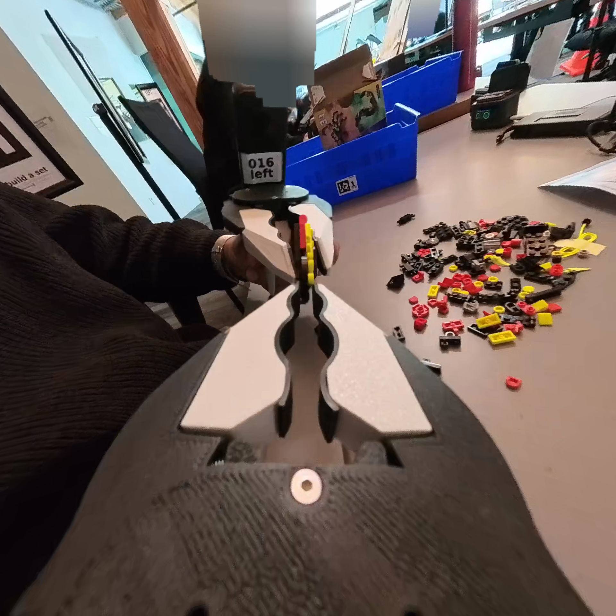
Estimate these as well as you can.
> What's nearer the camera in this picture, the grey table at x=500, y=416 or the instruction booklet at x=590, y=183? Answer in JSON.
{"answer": "grey table"}
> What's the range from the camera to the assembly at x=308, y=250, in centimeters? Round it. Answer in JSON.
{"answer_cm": 15}
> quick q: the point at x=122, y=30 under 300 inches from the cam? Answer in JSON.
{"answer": true}
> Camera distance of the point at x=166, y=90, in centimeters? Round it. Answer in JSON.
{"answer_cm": 371}
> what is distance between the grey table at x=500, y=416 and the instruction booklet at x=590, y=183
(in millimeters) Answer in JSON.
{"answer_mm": 300}
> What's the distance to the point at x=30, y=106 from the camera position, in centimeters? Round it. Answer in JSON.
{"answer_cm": 280}
